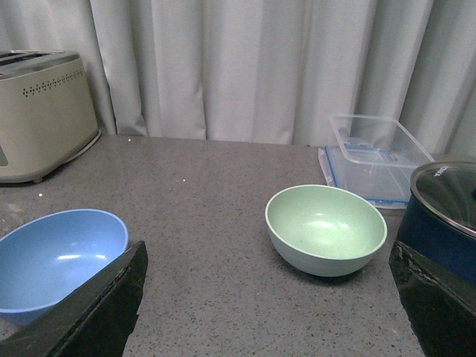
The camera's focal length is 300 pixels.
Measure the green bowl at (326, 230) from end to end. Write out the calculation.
True span ≈ 12.8 cm
Edges: (268, 230), (386, 230)
Span in the image = 386 - 268 = 118 px
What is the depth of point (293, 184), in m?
0.517
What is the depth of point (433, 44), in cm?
55.8
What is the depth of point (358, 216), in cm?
37.5
